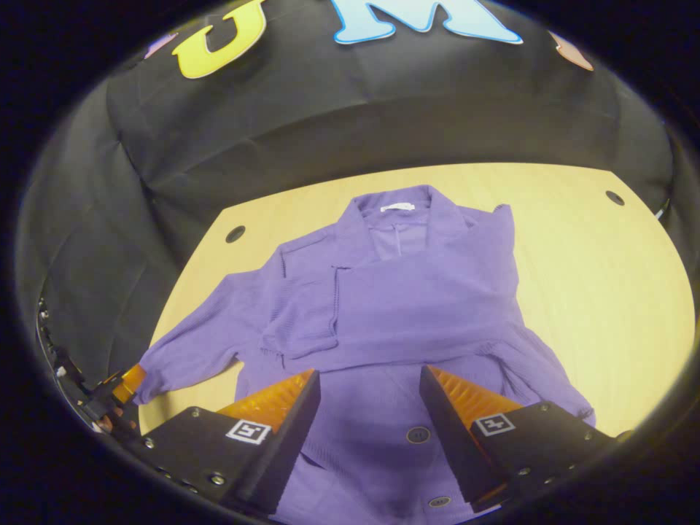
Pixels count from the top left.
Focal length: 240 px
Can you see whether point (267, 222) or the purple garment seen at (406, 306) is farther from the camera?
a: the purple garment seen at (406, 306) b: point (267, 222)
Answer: b
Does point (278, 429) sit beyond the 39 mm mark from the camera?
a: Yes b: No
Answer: a
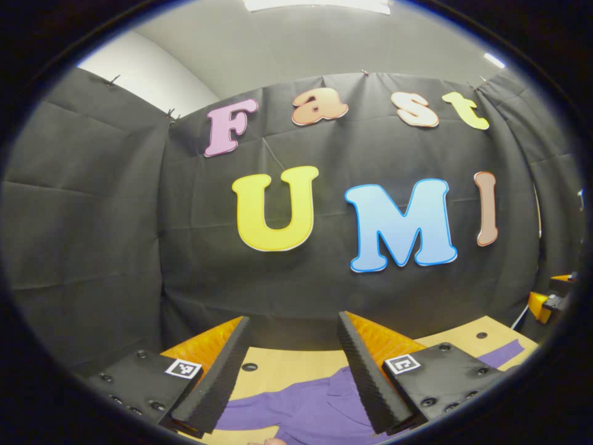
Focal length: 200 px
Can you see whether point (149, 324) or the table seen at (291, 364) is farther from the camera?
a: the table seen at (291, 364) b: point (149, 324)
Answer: b
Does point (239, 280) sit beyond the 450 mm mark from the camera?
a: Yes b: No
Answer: a
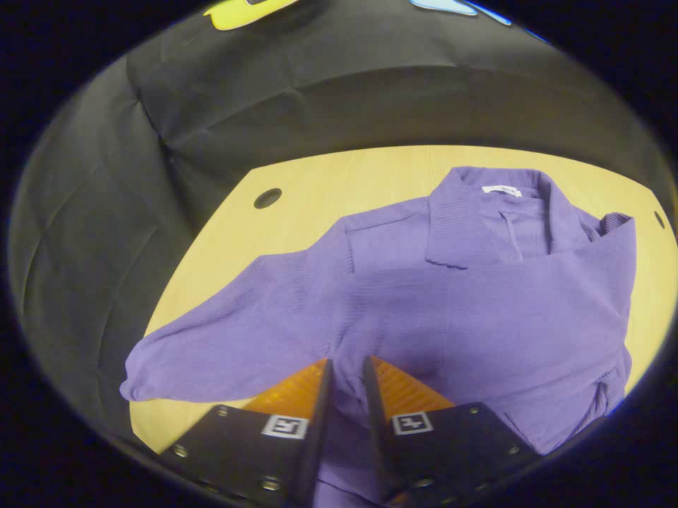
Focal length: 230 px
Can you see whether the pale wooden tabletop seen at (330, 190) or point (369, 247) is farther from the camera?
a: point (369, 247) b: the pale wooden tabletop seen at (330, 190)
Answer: b
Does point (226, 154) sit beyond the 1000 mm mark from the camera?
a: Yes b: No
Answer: b
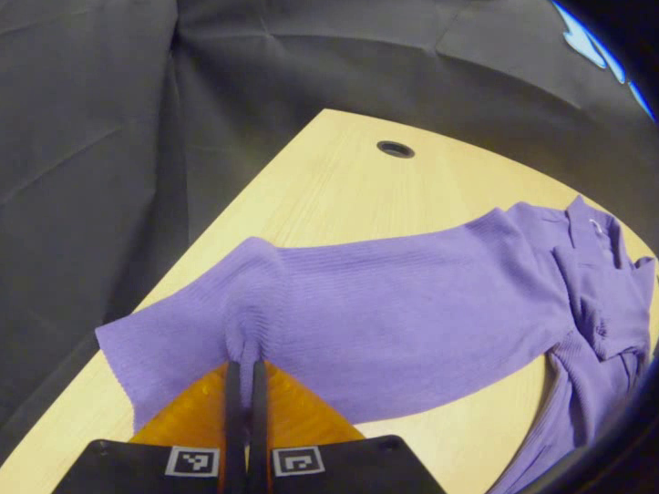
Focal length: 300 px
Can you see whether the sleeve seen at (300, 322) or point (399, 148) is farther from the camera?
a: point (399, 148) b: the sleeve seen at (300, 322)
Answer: a
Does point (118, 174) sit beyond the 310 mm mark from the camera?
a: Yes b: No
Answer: a
